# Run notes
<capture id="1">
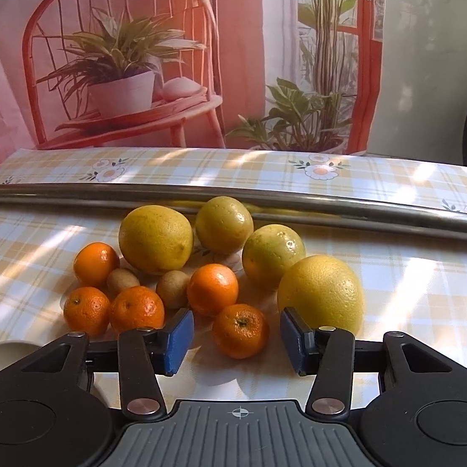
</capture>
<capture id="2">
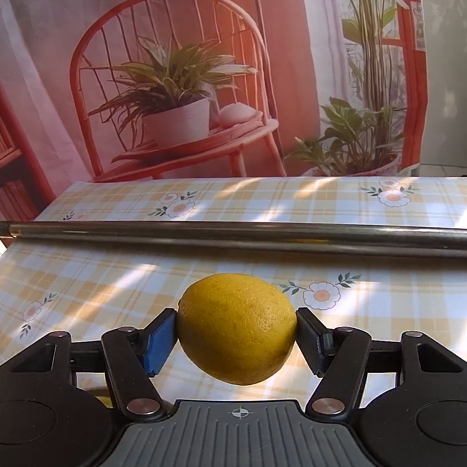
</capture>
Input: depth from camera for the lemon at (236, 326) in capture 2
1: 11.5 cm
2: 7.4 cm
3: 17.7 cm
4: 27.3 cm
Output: 1
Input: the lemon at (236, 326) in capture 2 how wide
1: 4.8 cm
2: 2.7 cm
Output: 1
